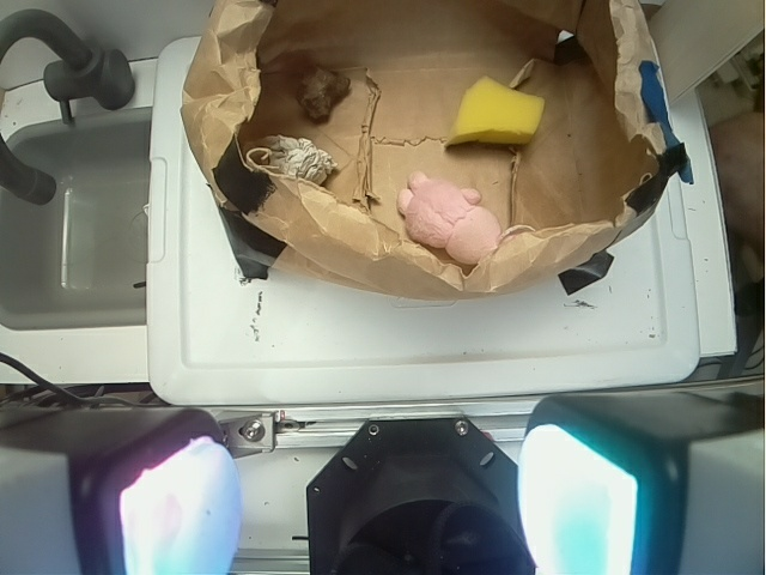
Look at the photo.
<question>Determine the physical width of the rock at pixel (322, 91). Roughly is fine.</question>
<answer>3 centimetres</answer>
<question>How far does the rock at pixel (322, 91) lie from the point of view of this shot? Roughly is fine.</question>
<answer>27 centimetres</answer>
